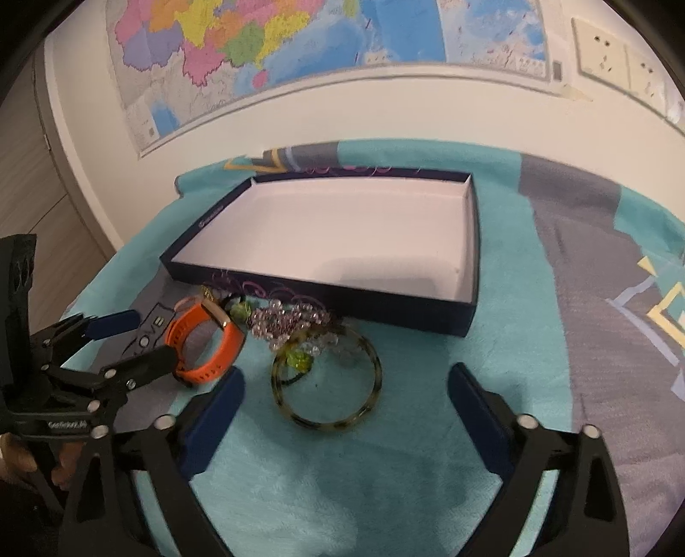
1. Distance to the spot at [444, 102] exceeds distance to the spot at [506, 377] by how much?
12.4 cm
2. Distance to the spot at [417, 125] exceeds distance to the spot at [516, 319] by how much?
13.8 cm
3. Distance to the spot at [246, 242] exceeds distance to the spot at [332, 345] by how much?
11.2 cm
4. Length of the straight line joining the spot at [417, 125] and the spot at [369, 474]?
37.1 cm
5. Could you estimate how far the spot at [369, 474] is from the camera?
10.7 cm
6. Any idea how far the spot at [516, 319] is from the spot at [332, 345]?
12.2 cm
